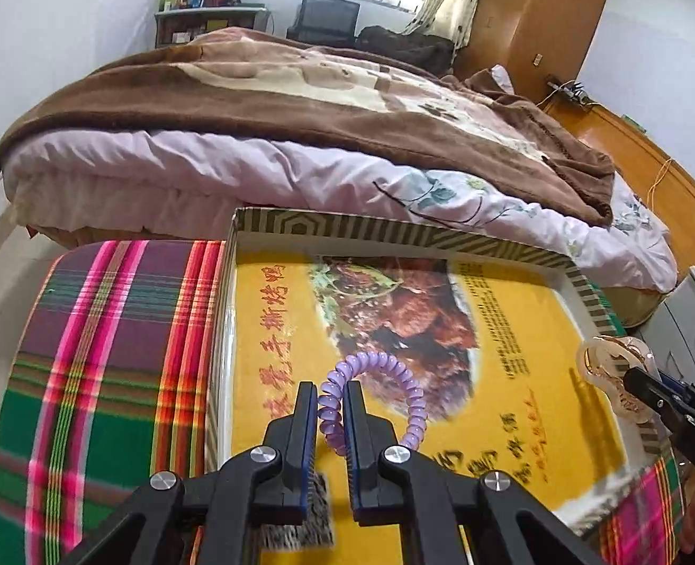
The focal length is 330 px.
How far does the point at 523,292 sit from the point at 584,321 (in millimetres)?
79

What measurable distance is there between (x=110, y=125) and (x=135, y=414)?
0.479 m

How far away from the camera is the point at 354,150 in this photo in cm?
50.4

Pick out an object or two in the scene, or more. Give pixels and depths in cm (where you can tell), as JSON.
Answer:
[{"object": "clip", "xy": [611, 370]}, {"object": "plaid cloth", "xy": [108, 359], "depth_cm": 14.6}, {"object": "shallow box", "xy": [336, 224], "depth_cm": 22.8}, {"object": "bed", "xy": [283, 148], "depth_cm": 45.4}, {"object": "purple spiral hair tie", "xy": [389, 383]}]

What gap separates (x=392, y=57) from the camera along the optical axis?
177.1 cm

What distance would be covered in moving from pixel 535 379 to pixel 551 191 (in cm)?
72.4

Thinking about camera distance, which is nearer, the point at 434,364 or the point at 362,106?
the point at 434,364

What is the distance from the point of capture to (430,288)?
9.55 inches

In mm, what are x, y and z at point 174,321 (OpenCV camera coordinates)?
(-104, 22, 175)

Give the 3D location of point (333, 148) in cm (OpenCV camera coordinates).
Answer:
(-2.0, -21.4, 48.8)

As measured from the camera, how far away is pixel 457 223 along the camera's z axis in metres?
0.497

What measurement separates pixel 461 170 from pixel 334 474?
0.573m

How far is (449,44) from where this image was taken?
73.94 inches

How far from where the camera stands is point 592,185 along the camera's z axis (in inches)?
33.92

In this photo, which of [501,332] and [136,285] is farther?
[501,332]

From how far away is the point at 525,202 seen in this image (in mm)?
617

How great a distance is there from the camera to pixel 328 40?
193.2 cm

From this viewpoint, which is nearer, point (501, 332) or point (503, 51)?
point (501, 332)
